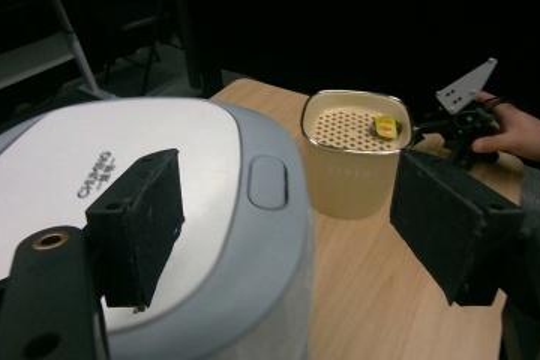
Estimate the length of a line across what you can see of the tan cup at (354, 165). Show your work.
Real size ≈ 18.4 cm
Endpoints: (352, 218), (358, 92)
Size in the image = √((358 − 352)² + (218 − 92)²) = 126 px
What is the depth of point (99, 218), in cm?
7.1
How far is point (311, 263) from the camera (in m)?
0.179
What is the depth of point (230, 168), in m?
0.181
